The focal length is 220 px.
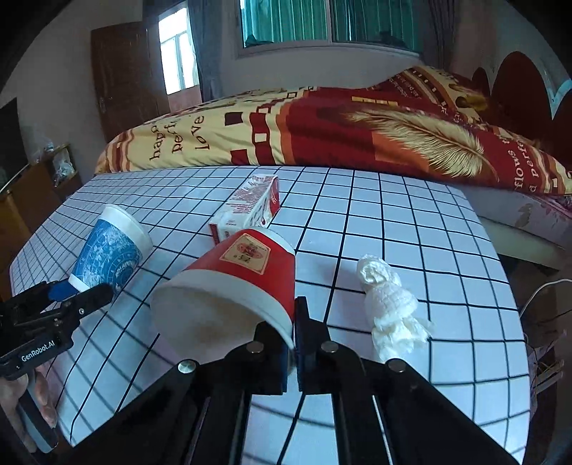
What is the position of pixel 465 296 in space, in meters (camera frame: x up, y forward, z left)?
(-0.049, 0.160, -0.174)

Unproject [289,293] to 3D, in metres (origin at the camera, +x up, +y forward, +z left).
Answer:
(-0.025, 0.114, 0.000)

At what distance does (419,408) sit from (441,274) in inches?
7.24

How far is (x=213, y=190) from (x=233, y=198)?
158 millimetres

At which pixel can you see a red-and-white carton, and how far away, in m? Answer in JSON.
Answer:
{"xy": [248, 211], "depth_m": 0.205}

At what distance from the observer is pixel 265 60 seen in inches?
53.71

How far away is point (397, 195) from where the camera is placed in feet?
0.97

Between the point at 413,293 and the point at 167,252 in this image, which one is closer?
the point at 413,293

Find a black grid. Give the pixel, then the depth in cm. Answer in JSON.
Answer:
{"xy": [411, 229], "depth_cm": 23.9}

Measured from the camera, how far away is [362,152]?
358 millimetres

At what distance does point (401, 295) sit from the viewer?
0.13m

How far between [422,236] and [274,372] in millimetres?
236

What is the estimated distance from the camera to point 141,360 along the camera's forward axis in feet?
0.47

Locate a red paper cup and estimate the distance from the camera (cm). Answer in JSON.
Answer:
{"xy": [236, 283], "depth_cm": 9.2}

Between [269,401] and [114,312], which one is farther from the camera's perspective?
[114,312]

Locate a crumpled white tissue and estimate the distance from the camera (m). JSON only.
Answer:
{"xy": [388, 304], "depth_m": 0.131}

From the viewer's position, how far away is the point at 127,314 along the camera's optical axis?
0.18 meters

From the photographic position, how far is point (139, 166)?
52.4 cm

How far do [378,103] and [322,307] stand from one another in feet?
1.84

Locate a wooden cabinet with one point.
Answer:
(43, 186)

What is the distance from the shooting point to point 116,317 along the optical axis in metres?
0.18

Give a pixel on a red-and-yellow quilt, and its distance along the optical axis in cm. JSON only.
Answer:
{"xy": [322, 132], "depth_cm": 37.2}

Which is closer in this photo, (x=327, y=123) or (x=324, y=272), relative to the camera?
(x=324, y=272)
